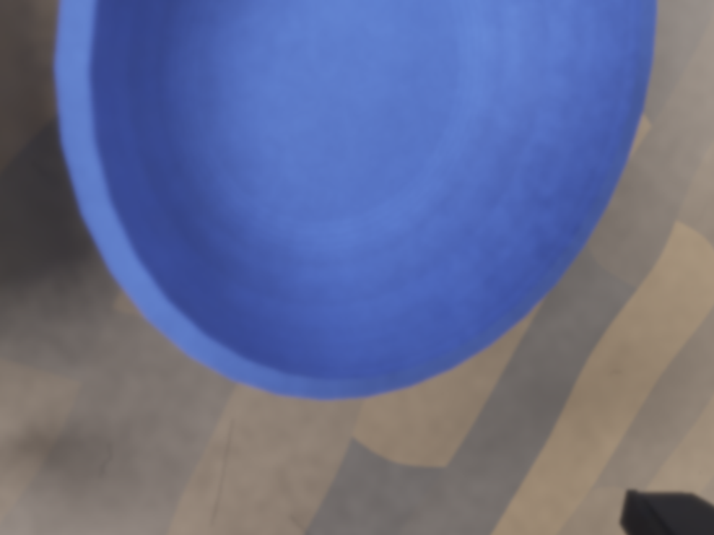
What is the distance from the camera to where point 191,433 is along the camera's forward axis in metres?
0.110

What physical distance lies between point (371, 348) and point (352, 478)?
43 millimetres

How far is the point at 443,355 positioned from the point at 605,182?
0.117ft

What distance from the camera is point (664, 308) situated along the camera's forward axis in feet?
0.541

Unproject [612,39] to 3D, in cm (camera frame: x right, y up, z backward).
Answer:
(3.6, 3.3, -10.2)

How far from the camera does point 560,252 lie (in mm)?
107

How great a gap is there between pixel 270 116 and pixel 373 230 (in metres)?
0.025

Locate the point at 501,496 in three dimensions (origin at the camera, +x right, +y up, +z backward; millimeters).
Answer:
(32, -51, -158)

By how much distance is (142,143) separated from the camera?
0.081 m

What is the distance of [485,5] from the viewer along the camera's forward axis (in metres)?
0.105

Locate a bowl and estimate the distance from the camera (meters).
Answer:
(350, 106), 0.101 meters

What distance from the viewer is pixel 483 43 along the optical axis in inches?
4.25

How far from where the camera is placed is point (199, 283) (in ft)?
0.282

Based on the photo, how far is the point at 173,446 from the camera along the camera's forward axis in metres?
0.109
